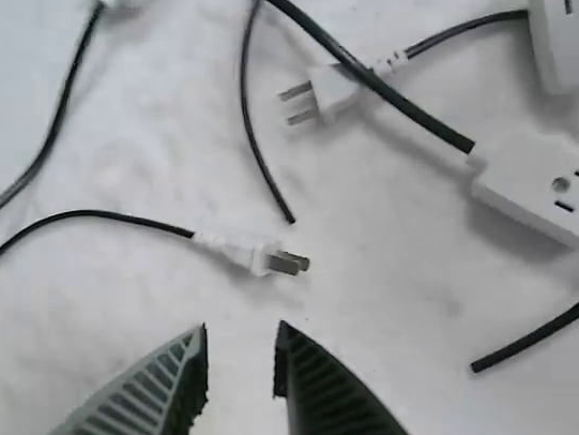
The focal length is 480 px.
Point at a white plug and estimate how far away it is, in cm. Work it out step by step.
Position in the image: (528, 179)
Edges: (520, 221), (559, 139)
Span in the image = √((559 - 520)² + (221 - 139)²) = 91 px
Physical span ≈ 3.2 cm
Depth = focal length · physical span / span in the image = 480 · 3.2 / 91 = 16.9 cm
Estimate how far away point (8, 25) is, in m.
0.268
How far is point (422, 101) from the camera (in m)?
0.204
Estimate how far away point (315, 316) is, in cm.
21.5
